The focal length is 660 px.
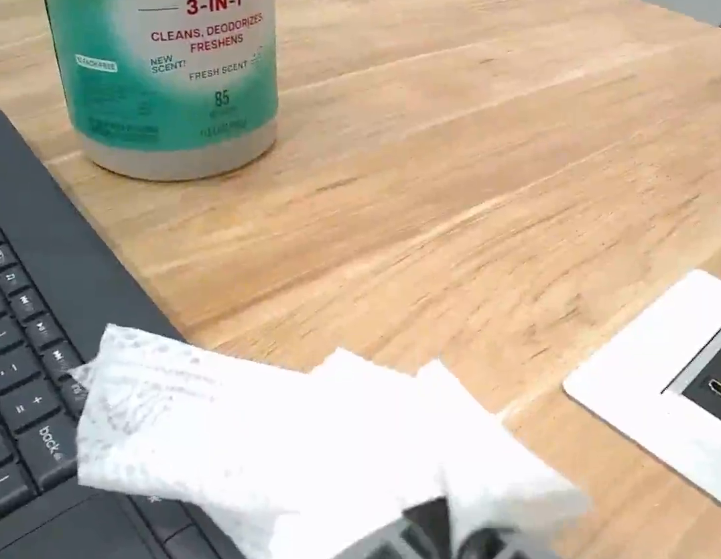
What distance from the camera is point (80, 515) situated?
0.171 m

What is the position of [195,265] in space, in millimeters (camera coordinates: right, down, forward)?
(-71, -7, 285)

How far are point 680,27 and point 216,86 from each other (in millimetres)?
544

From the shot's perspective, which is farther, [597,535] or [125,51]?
[125,51]

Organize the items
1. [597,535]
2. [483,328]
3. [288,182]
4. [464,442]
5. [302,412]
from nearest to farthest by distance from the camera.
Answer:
[464,442] < [302,412] < [597,535] < [483,328] < [288,182]

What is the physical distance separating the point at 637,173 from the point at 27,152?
327 mm

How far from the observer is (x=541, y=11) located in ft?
2.047

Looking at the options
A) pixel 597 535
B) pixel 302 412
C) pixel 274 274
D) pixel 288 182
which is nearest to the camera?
pixel 302 412

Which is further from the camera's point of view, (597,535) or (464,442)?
(597,535)

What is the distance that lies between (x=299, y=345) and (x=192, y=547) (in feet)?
0.321

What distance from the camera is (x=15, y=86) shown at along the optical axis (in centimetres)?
42.4

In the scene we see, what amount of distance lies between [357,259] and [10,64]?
0.318 meters

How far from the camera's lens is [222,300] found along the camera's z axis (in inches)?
10.55

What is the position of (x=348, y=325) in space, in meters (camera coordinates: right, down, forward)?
(-0.006, 0.017, 0.260)

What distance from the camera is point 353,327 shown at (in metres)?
0.258

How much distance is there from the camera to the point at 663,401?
9.09 inches

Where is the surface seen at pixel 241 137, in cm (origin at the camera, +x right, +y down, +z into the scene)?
(-6.0, -7.2, 33.7)

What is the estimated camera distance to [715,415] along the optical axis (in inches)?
8.86

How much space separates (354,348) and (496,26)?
42.6cm

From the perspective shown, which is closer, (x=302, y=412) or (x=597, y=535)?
(x=302, y=412)

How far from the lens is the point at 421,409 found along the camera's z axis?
14.9cm

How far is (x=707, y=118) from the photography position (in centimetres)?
45.0

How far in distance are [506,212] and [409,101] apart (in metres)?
0.134
